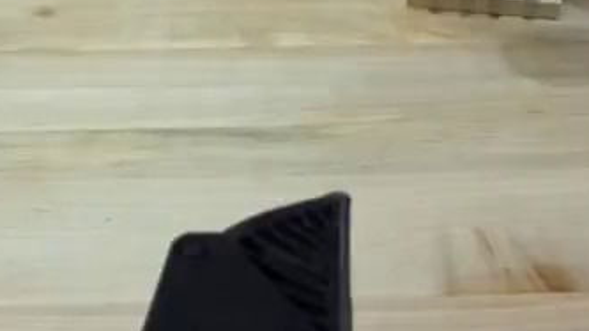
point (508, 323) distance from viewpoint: 13.3 inches
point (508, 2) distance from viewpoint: 20.5 inches
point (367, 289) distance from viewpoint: 14.1 inches
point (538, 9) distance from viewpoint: 20.4 inches
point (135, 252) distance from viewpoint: 15.4 inches
